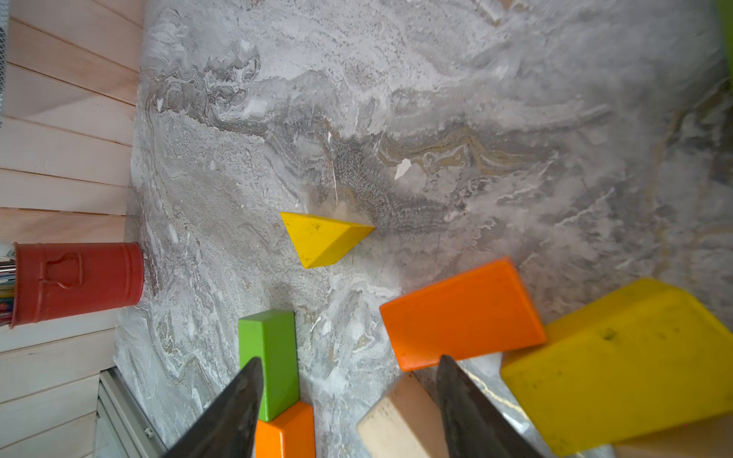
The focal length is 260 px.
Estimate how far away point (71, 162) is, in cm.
39.7
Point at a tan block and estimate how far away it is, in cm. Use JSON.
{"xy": [396, 420], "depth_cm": 11.9}
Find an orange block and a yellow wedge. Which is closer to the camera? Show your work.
Orange block: at (462, 313), depth ≈ 10.3 cm
Yellow wedge: at (323, 238), depth ≈ 14.5 cm
Comparison: 10.3 < 14.5
Answer: orange block
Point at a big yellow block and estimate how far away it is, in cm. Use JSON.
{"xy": [619, 364], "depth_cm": 8.0}
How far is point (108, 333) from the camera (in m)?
0.47
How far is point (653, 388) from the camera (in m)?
0.08
